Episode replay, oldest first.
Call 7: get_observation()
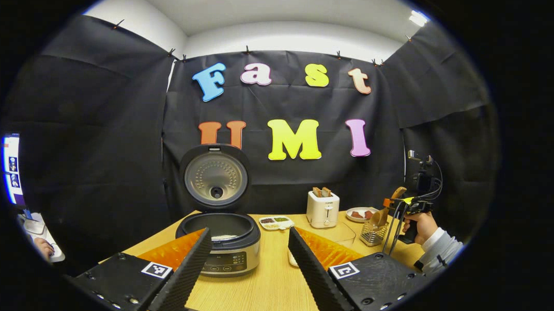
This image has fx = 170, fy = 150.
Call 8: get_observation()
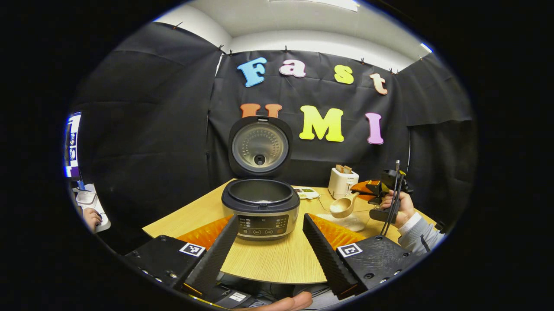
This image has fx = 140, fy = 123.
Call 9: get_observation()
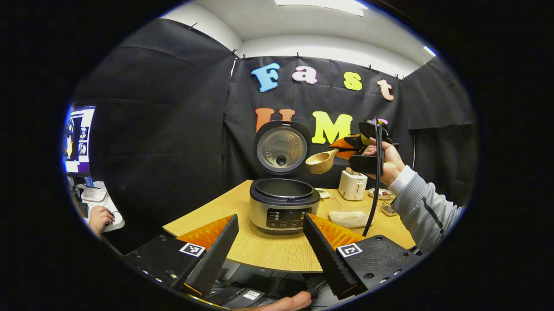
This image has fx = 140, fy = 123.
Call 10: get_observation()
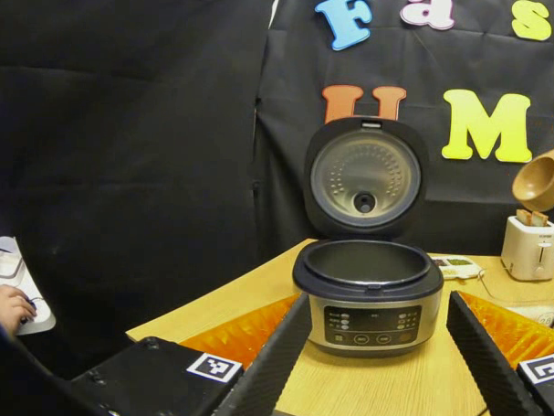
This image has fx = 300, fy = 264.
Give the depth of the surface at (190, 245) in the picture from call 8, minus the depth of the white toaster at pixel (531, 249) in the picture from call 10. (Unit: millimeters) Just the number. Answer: -422
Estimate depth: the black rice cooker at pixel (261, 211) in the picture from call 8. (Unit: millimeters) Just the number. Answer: 287
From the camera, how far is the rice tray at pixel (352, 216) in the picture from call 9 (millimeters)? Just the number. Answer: 454
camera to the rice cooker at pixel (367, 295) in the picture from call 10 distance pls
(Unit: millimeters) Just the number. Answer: 328
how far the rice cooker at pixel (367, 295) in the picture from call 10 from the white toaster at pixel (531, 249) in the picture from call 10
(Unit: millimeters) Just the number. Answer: 500
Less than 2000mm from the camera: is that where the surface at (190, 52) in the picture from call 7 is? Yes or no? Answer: yes
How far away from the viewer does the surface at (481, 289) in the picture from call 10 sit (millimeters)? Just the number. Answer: 529
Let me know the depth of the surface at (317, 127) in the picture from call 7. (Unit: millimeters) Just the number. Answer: 1041
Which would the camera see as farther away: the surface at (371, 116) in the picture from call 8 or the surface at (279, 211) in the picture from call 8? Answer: surface at (371, 116) in the picture from call 8
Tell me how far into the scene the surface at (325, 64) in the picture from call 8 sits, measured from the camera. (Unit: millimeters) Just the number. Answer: 870
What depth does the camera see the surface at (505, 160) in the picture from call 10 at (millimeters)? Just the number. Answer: 748
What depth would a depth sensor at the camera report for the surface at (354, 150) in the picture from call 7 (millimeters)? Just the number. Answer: 1010
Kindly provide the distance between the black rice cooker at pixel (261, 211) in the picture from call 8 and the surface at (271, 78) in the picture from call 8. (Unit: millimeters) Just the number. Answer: 1078
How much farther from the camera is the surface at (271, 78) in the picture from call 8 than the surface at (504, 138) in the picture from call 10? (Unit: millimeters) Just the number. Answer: 203
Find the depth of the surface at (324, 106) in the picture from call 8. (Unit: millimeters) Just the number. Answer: 930
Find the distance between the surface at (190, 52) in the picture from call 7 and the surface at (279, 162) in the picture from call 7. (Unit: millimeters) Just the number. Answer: 1378
